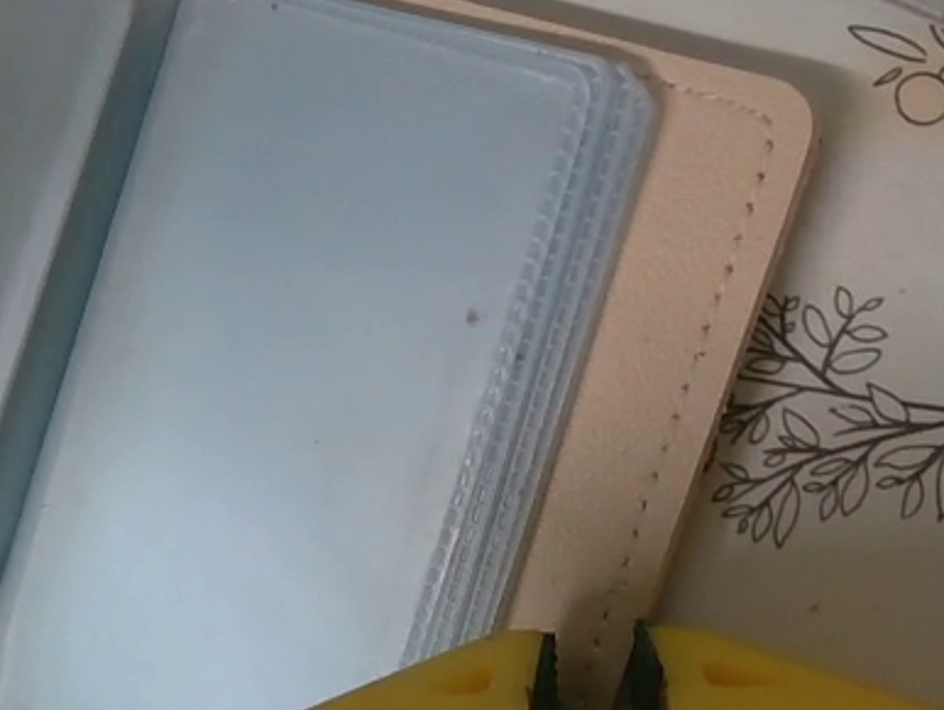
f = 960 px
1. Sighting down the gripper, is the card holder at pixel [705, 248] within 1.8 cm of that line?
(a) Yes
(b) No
b
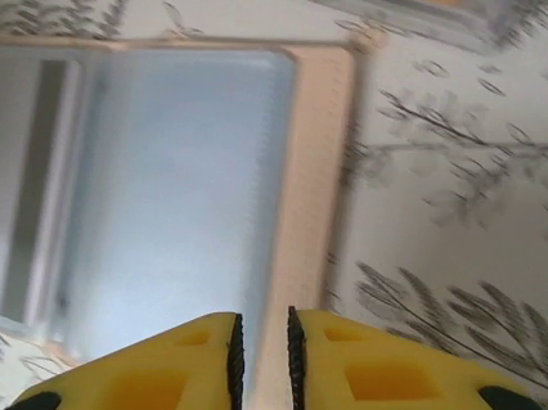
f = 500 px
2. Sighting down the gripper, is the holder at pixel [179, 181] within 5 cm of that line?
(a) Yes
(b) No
a
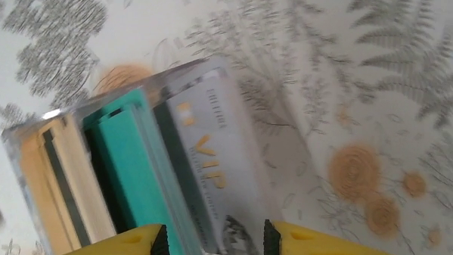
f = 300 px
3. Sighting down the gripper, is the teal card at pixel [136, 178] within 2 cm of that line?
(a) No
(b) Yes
a
